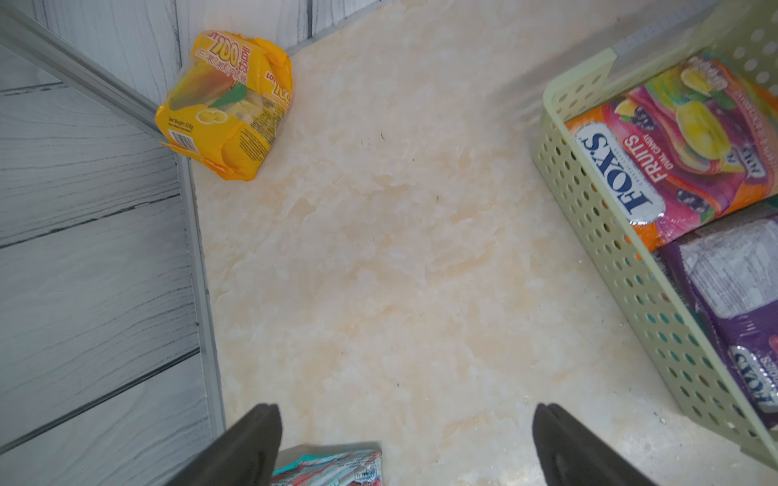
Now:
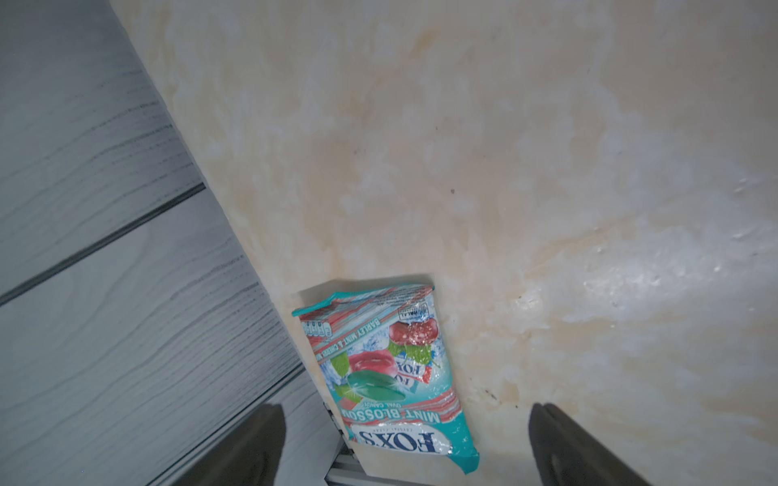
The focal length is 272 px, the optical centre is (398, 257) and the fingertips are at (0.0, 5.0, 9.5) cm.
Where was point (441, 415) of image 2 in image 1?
out of view
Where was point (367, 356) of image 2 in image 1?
out of view
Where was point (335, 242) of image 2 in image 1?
[312, 413]
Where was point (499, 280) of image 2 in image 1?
[424, 449]
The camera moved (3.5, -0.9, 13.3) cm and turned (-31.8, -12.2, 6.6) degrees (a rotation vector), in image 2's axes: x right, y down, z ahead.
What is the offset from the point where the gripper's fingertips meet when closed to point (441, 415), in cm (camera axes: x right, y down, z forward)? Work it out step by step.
Same point in image 1: out of view, so can't triangulate
Estimated depth ≈ 20.8 cm
Right of the camera ≈ 3.3 cm
Down from the camera ≈ 11.3 cm
Offset = (right, down, depth) − fingertips = (3.3, 11.3, 20.8) − (0.0, 5.0, 9.5) = (3.3, 6.3, 11.3) cm
Between the fingers? no
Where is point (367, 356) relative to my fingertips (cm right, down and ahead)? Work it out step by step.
Same point in image 1: out of view, so can't triangulate
Estimated depth ≈ 21.2 cm
Right of the camera ≈ -2.4 cm
Down from the camera ≈ 7.2 cm
Offset = (right, down, depth) − fingertips = (-2.4, 7.2, 21.2) − (0.0, 5.0, 9.5) = (-2.4, 2.2, 11.7) cm
Between the fingers? no
